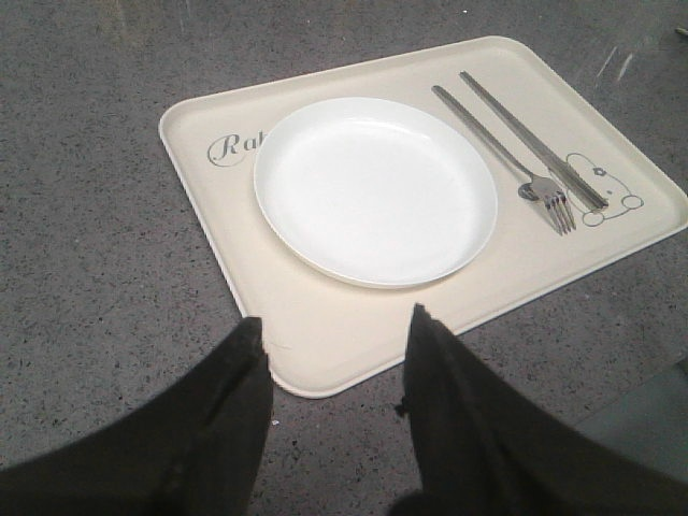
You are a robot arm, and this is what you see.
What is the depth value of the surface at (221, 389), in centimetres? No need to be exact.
8cm
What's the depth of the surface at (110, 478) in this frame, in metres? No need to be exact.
0.06m
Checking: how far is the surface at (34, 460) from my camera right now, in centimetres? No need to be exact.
7cm
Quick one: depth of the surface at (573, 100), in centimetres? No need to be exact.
51cm
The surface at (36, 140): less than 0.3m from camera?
no
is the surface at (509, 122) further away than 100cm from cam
no
